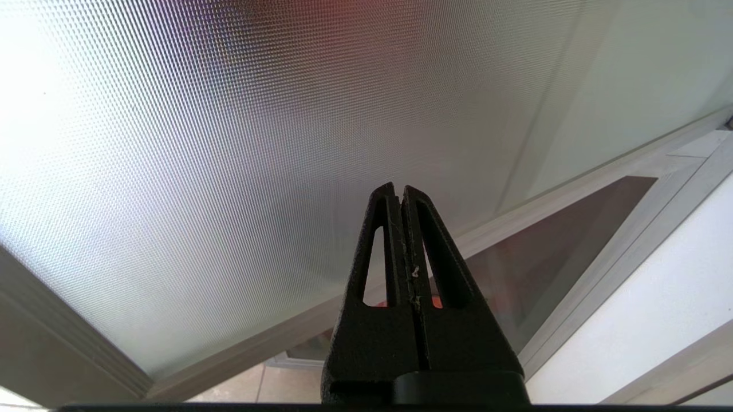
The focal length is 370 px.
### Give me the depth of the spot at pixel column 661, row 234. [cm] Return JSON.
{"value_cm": 53.0}

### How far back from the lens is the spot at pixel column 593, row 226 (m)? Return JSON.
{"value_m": 0.523}

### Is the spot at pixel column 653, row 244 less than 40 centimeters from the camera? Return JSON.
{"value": false}

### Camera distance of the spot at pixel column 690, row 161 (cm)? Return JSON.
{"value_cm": 42.7}

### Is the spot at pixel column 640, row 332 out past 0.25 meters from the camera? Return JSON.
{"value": true}

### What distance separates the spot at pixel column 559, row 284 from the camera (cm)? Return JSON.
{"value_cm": 64.6}

